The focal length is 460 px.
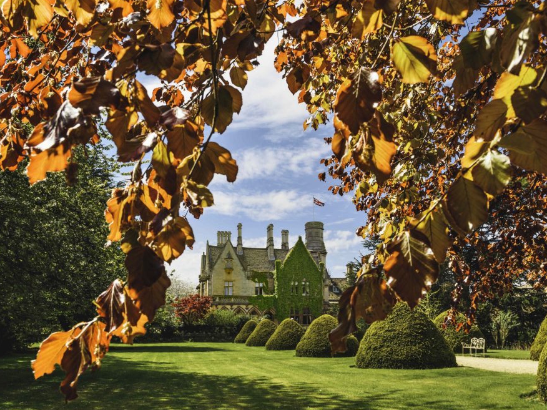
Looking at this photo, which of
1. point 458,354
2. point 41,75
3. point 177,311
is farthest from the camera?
point 177,311

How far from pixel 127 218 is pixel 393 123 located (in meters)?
2.41

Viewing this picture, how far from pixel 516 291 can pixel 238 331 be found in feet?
69.9

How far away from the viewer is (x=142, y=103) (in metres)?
1.40

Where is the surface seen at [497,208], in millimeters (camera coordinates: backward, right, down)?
(-6923, 3431, 49)

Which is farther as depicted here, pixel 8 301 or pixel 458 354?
pixel 458 354

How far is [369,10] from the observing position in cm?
163

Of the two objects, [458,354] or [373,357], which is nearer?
[373,357]

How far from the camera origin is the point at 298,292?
4174 cm

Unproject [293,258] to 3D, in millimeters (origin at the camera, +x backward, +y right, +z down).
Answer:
(-41560, 1857, 4842)

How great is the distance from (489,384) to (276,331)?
14.7 meters

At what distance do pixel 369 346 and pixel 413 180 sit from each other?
37.5 ft

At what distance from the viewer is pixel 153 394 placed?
10.7 meters

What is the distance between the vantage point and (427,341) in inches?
561

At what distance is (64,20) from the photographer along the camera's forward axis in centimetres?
348

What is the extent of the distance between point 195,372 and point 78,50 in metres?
13.7

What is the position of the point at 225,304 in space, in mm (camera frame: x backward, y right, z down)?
(-45163, -4769, 9871)

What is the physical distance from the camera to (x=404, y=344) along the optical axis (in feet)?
46.6

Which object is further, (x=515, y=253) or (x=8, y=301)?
(x=8, y=301)

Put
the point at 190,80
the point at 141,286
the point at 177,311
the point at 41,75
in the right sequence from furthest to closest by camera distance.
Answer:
the point at 177,311, the point at 190,80, the point at 41,75, the point at 141,286

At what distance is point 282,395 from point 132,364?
29.3 feet

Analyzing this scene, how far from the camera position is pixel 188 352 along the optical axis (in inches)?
953

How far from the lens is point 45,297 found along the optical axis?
12.9 meters
